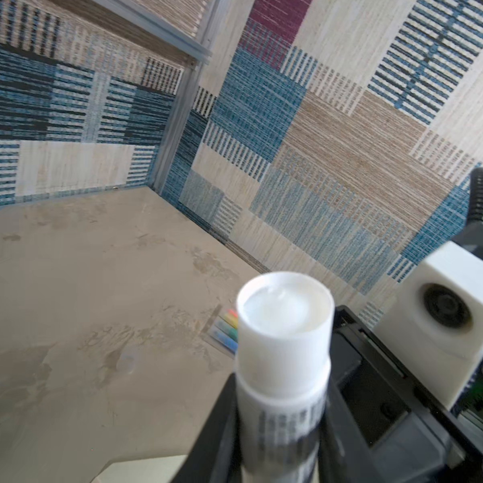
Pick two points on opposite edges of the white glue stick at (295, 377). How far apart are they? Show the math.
True size ≈ 2.3 cm
Endpoints: (236, 376), (328, 379)
Size in pixels = √((328 - 236)² + (379 - 376)²) = 92 px
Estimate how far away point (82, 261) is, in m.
0.48
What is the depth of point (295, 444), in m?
0.07
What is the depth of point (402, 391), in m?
0.14
